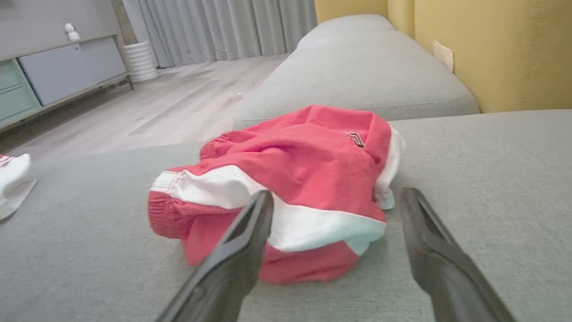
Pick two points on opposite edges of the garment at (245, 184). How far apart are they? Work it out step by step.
Physical size ~ 18.0 cm
Endpoints: (162, 172), (389, 207)
Size in the image = sqrt((389 - 162)**2 + (207 - 172)**2) = 230 px
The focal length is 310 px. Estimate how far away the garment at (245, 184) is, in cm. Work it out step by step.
Distance from the camera = focal length * physical size / size in the image = 310 * 18.0 / 230 = 24.3 cm
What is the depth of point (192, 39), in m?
3.752
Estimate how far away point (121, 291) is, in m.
0.229
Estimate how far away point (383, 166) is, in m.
0.256
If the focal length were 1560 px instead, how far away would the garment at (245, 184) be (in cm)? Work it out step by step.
Distance from the camera = focal length * physical size / size in the image = 1560 * 18.0 / 230 = 122.1 cm
